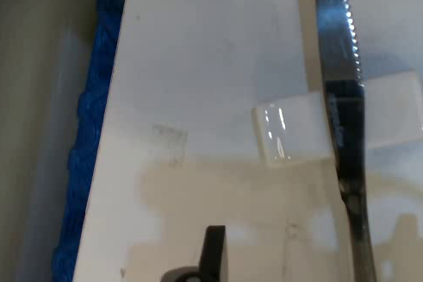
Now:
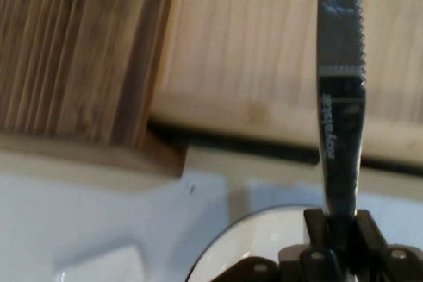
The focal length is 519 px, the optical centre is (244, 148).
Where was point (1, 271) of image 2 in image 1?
[166, 90]
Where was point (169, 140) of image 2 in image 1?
out of view
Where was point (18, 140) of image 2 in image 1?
out of view
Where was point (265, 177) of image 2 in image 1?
out of view
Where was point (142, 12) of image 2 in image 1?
out of view
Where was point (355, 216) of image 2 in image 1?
on the gripper
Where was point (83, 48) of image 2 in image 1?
out of view
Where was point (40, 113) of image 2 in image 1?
out of view
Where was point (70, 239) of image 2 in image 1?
[284, 51]
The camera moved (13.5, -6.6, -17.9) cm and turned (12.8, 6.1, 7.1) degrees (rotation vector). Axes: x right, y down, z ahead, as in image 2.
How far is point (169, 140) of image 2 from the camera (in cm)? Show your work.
Same point in image 1: out of view, so can't triangulate
Depth by eye ~ 37.3 cm
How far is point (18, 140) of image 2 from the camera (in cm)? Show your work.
Same point in image 1: out of view, so can't triangulate
Depth by eye ~ 36.0 cm
